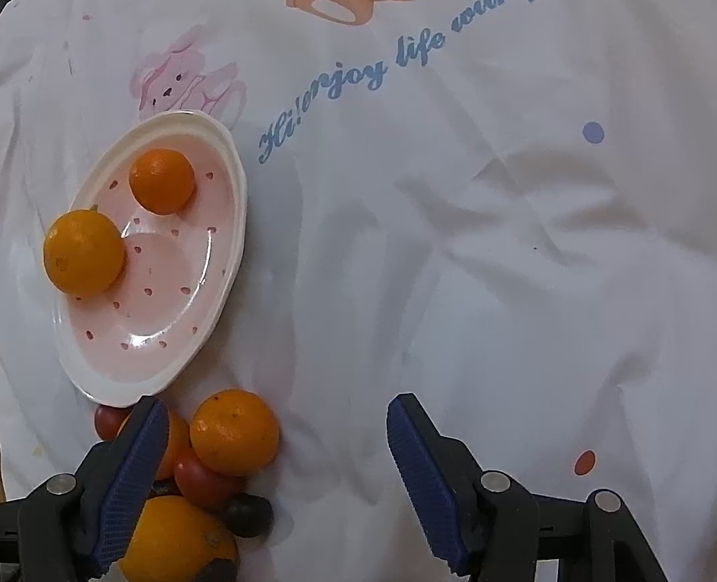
Input: Find a small mandarin. Give the pixel, then the depth in centimetres.
Output: (162, 181), 22 cm
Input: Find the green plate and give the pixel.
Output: I can't see the green plate here.
Input: Compute the depth of the point at (337, 203) in camera coordinates. In centimetres, please.
Output: 19 cm.
Input: Locate a white cloth and estimate the distance from the camera (centimetres).
Output: (527, 254), 17 cm
